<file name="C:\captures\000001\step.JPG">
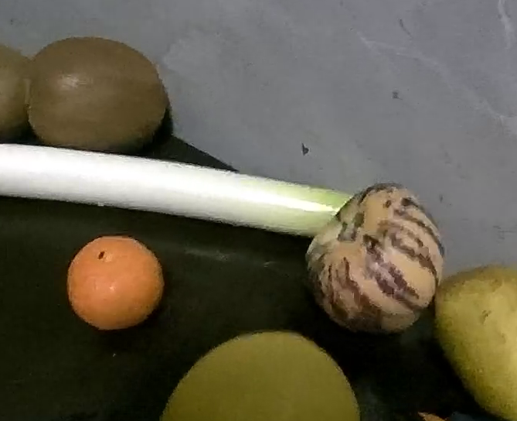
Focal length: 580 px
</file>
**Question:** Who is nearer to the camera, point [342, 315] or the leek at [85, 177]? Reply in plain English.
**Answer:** Closer: point [342, 315]

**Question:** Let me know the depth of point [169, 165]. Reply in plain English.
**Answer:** Somewhere near 235 millimeters.

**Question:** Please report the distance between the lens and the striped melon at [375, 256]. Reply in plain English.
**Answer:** Roughly 183 millimeters.

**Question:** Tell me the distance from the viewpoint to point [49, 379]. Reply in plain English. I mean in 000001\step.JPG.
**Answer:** The camera is 188 millimeters from point [49, 379].

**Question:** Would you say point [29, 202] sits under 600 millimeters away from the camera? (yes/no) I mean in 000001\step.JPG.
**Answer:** Yes

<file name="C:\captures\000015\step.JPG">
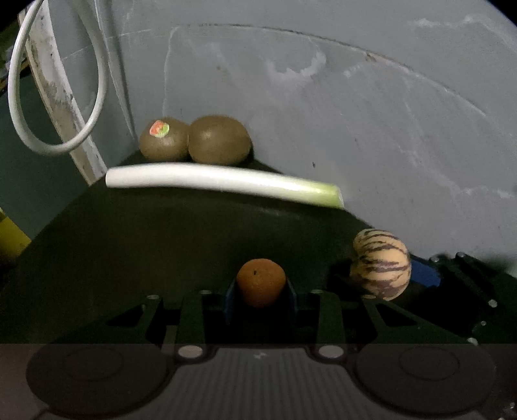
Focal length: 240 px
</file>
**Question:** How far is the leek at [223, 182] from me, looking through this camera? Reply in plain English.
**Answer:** It's 213 millimeters away.

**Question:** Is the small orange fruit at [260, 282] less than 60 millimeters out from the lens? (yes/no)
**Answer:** No

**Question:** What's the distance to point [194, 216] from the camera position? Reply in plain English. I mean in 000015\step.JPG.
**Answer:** The camera is 212 millimeters from point [194, 216].

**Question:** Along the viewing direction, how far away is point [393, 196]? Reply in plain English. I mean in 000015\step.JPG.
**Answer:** Approximately 178 millimeters.

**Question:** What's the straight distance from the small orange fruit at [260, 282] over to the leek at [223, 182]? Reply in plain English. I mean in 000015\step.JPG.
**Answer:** Close to 107 millimeters.

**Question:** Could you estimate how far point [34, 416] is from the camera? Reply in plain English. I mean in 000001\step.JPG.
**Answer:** 177 millimeters or so.

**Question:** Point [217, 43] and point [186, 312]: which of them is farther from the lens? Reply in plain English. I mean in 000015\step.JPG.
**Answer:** Looks like point [217, 43].

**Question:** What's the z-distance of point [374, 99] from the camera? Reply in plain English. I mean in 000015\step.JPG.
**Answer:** 135 millimeters or so.

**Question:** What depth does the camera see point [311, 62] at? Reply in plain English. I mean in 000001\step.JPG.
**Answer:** 215 millimeters or so.

